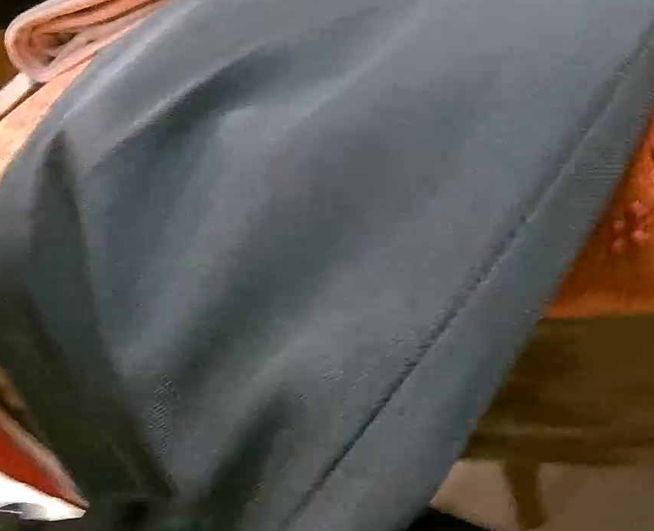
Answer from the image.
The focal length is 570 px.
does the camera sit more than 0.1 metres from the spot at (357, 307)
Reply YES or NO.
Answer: NO
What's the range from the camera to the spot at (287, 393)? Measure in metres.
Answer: About 0.076 metres from the camera.
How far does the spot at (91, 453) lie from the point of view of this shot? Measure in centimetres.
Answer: The depth is 9.7 centimetres.
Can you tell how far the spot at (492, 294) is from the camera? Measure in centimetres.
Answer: Maybe 7.2 centimetres.
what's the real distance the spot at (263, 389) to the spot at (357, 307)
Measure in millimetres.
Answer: Close to 17 millimetres.
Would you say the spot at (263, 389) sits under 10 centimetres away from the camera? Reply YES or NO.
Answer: YES
